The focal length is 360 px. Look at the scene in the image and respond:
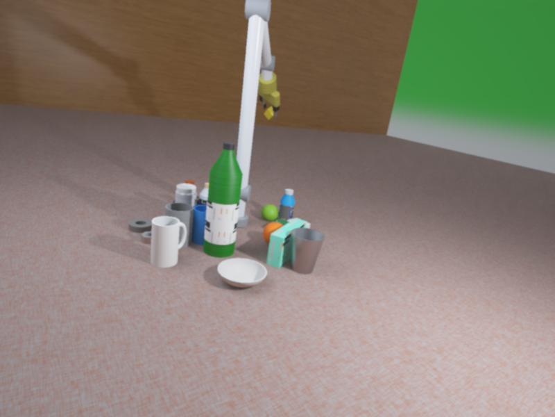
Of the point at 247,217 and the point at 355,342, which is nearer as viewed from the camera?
the point at 355,342

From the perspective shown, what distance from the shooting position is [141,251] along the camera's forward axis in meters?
0.960

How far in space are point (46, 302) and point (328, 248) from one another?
0.772 m

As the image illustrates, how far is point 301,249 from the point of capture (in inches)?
36.96

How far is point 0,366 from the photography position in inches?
21.65

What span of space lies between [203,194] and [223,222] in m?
0.289

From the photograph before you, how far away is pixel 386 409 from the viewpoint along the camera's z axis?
57.6cm

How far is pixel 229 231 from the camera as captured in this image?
978 mm

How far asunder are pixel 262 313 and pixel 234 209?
0.999 ft

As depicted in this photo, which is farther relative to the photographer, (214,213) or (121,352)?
(214,213)

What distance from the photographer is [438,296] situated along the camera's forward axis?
3.143 ft

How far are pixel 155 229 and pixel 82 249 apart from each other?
221 mm

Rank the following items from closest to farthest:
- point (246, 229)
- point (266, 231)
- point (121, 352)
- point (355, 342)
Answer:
point (121, 352) → point (355, 342) → point (266, 231) → point (246, 229)

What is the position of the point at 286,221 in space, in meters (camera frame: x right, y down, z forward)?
(0.032, 0.044, 1.237)

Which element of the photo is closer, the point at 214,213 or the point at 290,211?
the point at 214,213

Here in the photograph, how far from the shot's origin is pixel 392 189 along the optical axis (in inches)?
83.78

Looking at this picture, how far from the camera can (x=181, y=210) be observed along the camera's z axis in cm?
105.1

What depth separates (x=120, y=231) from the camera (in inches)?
41.86

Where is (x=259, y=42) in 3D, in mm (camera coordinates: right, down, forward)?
(-50, -472, 1018)

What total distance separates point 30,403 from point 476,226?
1.703 meters

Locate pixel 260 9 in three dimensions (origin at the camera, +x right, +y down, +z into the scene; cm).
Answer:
(-4.6, -54.2, 97.4)

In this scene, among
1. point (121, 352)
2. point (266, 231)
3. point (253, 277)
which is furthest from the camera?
point (266, 231)

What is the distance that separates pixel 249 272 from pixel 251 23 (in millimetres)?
683
